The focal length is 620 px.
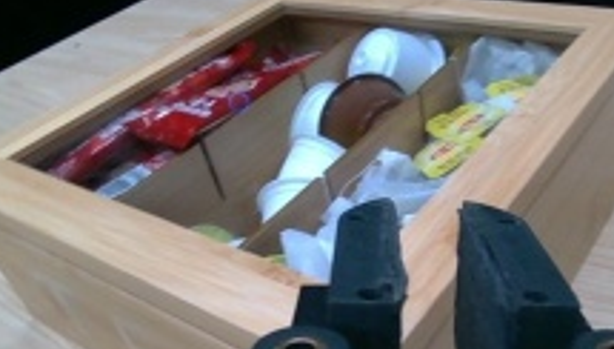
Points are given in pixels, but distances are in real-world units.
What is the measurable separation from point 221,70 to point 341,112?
81 millimetres

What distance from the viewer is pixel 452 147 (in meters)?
0.26

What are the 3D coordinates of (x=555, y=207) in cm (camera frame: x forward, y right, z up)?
(21.7, 9.0, -1.2)

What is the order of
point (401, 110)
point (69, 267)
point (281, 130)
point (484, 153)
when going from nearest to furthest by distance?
1. point (484, 153)
2. point (69, 267)
3. point (401, 110)
4. point (281, 130)

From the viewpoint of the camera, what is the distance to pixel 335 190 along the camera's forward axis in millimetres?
242

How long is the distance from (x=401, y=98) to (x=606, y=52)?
0.09m

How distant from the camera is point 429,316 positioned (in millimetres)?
154

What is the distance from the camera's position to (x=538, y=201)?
0.660 feet

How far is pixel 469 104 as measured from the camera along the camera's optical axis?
0.29 m

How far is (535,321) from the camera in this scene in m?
0.07

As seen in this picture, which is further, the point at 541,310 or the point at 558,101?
the point at 558,101

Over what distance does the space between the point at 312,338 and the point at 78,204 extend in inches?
7.02

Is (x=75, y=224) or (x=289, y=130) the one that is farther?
(x=289, y=130)

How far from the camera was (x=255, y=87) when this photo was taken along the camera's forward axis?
30.9 cm

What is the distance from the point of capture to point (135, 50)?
0.62 metres

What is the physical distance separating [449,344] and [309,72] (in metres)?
0.19

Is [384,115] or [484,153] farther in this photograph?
[384,115]

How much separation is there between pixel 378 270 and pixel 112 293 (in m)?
0.16

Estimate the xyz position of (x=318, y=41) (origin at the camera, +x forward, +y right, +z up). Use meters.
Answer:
(0.396, 0.008, 0.081)

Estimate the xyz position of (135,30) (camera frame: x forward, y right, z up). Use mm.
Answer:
(681, -174, 147)

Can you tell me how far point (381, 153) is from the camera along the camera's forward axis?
0.26 m

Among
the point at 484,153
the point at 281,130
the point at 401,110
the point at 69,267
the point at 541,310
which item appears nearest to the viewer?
the point at 541,310
